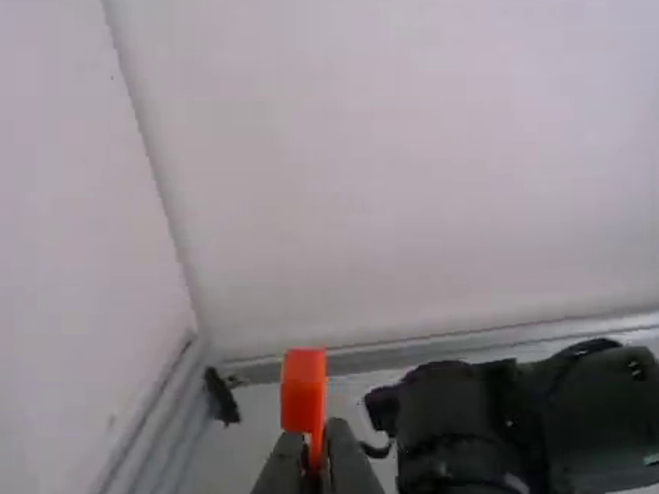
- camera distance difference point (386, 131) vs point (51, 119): 200 millimeters
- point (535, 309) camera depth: 943 millimeters
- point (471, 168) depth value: 868 millimeters
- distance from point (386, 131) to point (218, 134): 256 millimeters
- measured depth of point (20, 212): 580 millimeters
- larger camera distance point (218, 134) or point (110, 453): Point (218, 134)
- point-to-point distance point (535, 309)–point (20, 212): 755 millimeters
